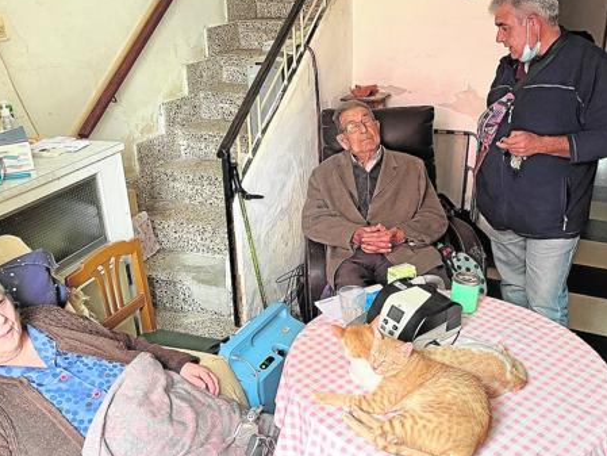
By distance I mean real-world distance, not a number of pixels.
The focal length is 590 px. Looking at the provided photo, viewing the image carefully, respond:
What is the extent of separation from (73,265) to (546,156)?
68.0 inches

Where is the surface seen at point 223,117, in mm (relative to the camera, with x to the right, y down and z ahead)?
(-496, -690, 3650)

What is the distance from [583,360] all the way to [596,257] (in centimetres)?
221

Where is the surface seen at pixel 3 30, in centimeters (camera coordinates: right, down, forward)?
(-127, -84, 249)

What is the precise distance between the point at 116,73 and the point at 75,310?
166cm

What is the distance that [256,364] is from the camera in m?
1.98

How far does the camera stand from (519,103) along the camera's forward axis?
1.97m

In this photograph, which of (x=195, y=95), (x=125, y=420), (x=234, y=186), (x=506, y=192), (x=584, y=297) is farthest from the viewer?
(x=195, y=95)

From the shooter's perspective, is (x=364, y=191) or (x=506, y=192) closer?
(x=506, y=192)

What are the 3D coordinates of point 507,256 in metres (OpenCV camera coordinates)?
(0.79, 0.11, 2.26)

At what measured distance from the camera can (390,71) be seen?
345 cm

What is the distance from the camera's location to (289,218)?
3.00 metres

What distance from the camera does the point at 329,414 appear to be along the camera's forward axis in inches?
50.5

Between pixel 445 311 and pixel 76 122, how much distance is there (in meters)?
2.18

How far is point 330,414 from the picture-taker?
4.21ft

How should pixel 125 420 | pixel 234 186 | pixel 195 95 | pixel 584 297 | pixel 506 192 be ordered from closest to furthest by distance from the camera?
pixel 125 420, pixel 506 192, pixel 234 186, pixel 584 297, pixel 195 95

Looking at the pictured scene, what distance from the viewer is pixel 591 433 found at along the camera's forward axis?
119 centimetres

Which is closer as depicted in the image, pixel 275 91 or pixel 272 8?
pixel 275 91

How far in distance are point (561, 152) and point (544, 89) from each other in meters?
0.21

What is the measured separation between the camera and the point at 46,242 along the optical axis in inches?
83.8

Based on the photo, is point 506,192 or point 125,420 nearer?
point 125,420

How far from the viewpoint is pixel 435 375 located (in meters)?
1.25

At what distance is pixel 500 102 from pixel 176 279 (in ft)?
5.86
